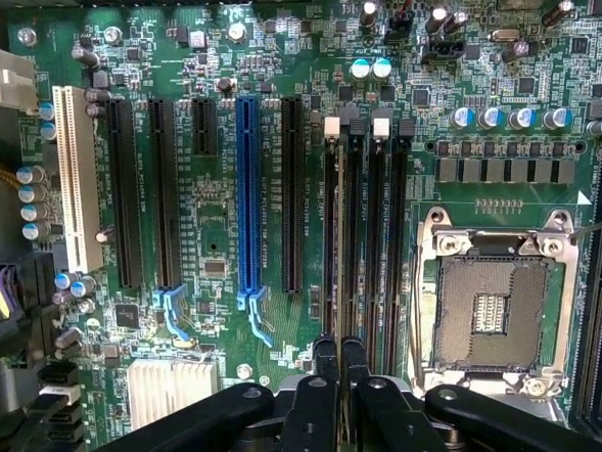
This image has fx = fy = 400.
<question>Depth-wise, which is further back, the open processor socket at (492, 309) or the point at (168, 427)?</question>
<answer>The open processor socket at (492, 309).</answer>
